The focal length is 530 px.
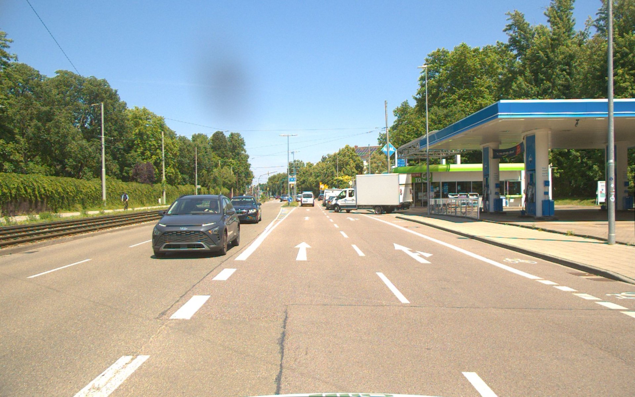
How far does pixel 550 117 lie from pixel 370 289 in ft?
65.1

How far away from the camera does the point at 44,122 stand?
2348 inches

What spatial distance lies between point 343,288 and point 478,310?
7.79 feet

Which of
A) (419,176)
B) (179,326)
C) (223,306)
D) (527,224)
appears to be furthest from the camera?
(419,176)

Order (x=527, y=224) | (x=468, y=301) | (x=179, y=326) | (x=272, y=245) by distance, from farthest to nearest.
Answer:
(x=527, y=224), (x=272, y=245), (x=468, y=301), (x=179, y=326)

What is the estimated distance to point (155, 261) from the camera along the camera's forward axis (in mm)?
12357

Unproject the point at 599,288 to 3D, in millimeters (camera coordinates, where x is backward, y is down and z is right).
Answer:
(-9362, 1557, 4851)

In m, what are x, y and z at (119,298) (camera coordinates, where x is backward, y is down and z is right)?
(-7.91, 1.45, -3.01)

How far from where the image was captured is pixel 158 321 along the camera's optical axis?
6352 mm

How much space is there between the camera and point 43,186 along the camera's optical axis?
4232 cm

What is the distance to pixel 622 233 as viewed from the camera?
18.6 meters

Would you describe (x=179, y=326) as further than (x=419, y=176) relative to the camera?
No

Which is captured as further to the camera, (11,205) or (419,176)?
(419,176)

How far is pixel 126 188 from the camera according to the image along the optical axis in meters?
62.7

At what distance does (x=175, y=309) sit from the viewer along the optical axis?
279 inches

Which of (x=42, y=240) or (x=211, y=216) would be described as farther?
(x=42, y=240)

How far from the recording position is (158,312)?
6.89 meters

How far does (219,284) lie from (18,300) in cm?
299

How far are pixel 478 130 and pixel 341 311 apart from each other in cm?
2493

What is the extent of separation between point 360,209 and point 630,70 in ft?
98.5

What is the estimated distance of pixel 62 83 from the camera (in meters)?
65.5

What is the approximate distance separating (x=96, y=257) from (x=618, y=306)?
11.5m

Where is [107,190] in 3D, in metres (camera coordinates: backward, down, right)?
(-56.20, -0.53, -22.69)
